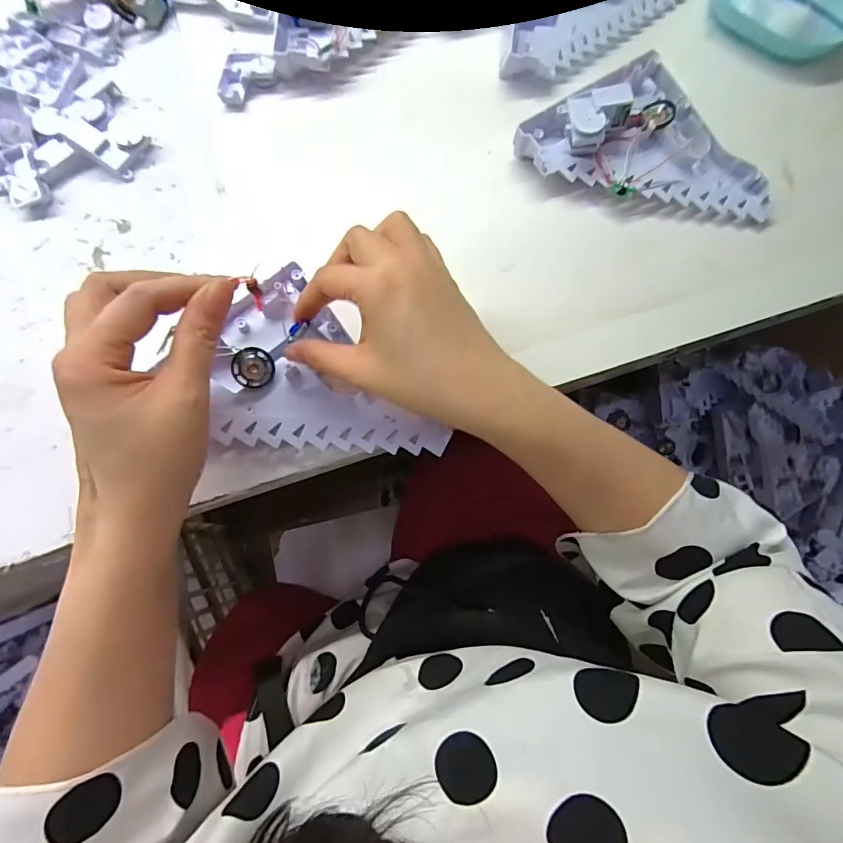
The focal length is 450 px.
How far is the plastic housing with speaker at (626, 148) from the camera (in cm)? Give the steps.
Endpoints: (515, 131), (769, 190)
Physical span ≈ 20.3 cm
Span in pixels = √((769 − 515)² + (190 − 131)²) = 261 px
Depth = focal length × physical span / span in pixels = 450 × 20.3 / 261 = 35.0 cm
